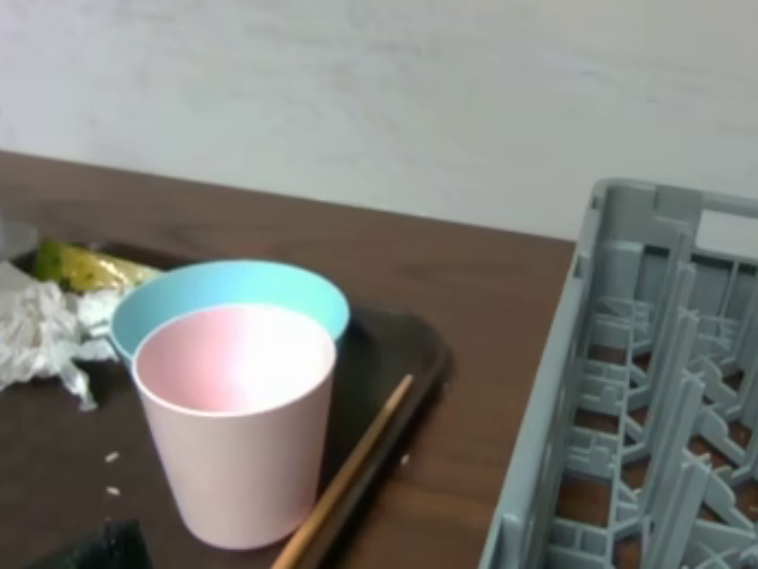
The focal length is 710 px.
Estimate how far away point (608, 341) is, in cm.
46.6
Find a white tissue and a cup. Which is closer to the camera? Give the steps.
White tissue: at (7, 312), depth ≈ 37.3 cm
Cup: at (236, 362), depth ≈ 30.4 cm
Comparison: 30.4 < 37.3
Closer to the camera: cup
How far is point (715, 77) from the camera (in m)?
0.54
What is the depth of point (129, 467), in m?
0.33
